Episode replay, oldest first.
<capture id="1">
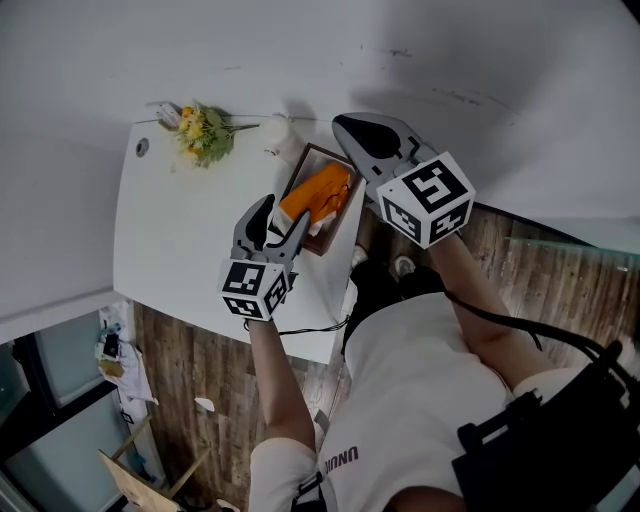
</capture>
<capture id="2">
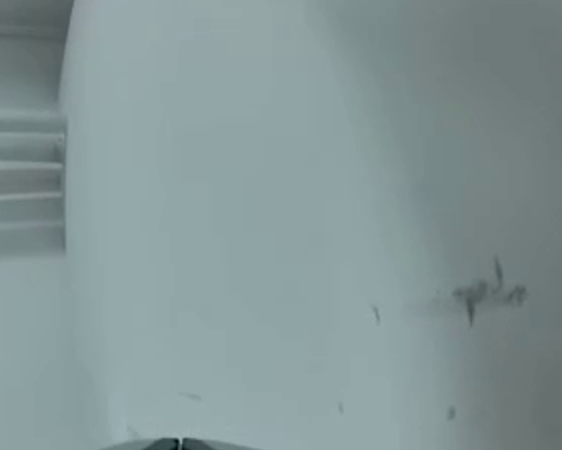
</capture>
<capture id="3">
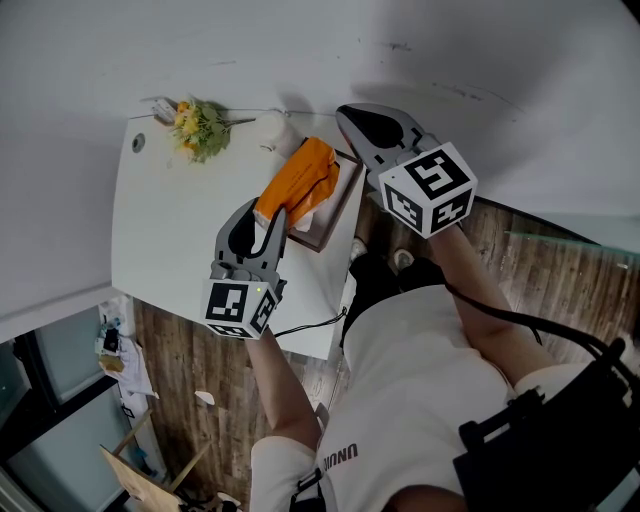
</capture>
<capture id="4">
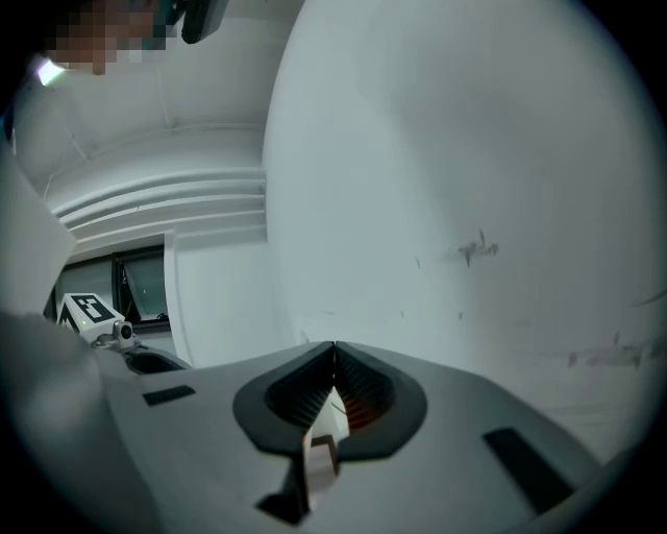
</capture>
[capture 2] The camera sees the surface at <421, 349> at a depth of 121 mm.
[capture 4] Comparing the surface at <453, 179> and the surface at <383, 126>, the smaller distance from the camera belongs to the surface at <453, 179>.
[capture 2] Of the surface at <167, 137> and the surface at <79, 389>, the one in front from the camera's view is the surface at <167, 137>.
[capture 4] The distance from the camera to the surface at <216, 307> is 1027 mm.
